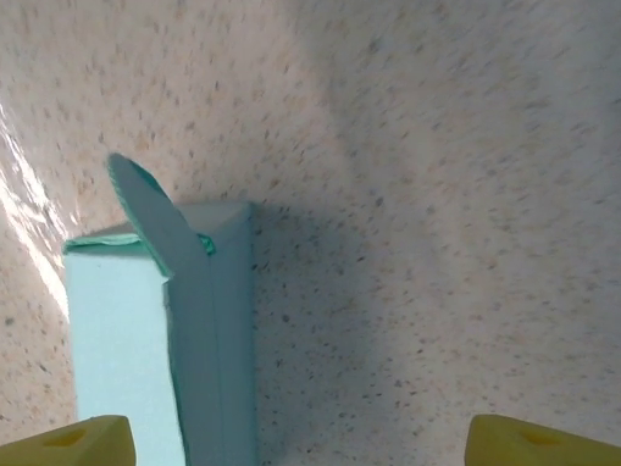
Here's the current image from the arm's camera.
Please give distance of point (264, 337) from point (381, 62). Report lengths in inches. Reply in plain English.

I'd say 5.7 in.

Work out whether point (381, 62) or point (181, 244) is the more distant one. Reply in plain English.

Point (381, 62) lies farther out.

From where this photo was taken, how far away is point (264, 337), in inches? Reply in plain English.

Roughly 9.5 in from the viewpoint.

How far away from the viewer does point (481, 304) sit, in inches? Reply in plain English.

Depth: 9.9 in.

How far off is point (192, 43) from whoever took this picture, in inches? Reply in plain English.

Depth: 8.6 in.

Find the depth of point (339, 112). Report lengths in inches. Reply in plain English.

Somewhere near 9.1 in.

What's the range from the camera to point (28, 73), in inches? Reply in plain English.

Roughly 8.4 in from the viewpoint.

